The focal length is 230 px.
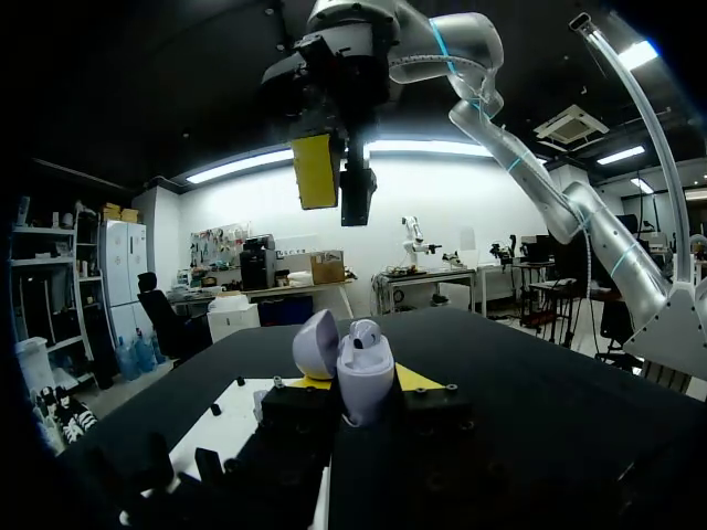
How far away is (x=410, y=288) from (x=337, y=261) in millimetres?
1118

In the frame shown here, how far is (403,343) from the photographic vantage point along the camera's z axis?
43.3 centimetres

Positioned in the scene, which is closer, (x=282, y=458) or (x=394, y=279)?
(x=282, y=458)

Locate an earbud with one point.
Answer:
(363, 329)

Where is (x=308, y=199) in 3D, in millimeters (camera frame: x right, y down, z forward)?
(-34, -44, 123)

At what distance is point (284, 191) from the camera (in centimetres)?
299.7

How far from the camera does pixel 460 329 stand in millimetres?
470

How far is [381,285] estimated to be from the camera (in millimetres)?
2546

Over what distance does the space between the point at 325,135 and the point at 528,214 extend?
166.91 inches

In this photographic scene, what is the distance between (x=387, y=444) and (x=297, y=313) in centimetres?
269.0

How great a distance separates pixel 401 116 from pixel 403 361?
3.212 m

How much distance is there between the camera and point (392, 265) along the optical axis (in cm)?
306.7

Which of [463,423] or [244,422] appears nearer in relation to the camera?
[463,423]

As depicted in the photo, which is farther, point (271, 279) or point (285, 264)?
point (285, 264)

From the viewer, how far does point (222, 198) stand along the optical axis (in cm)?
293.5

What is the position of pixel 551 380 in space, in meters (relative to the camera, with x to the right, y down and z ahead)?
(0.225, 0.127, 0.202)

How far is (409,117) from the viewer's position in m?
2.576

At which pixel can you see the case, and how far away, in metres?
[363,379], 0.086 metres

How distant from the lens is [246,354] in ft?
1.375
